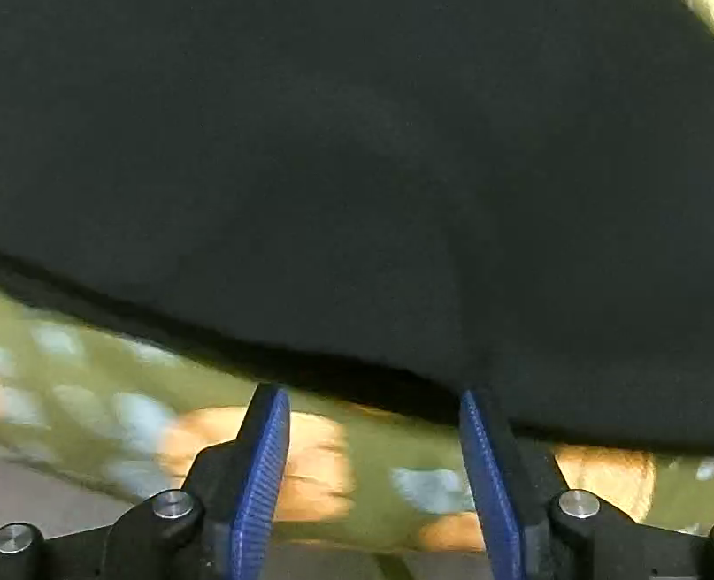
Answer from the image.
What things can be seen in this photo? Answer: A dark piece of fabric, a green patterned cloth, a grey surface and two gripper fingers with blue pads.
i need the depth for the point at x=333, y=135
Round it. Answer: 17cm
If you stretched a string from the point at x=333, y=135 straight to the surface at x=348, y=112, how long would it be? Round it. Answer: 1cm
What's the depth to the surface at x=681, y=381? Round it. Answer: 17cm
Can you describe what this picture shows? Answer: A two-fingered gripper is held over the edge of a large dark fabric item lying on a green cloth with orange and pale blue patterns.
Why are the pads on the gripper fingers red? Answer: They aren't red; they're blue.
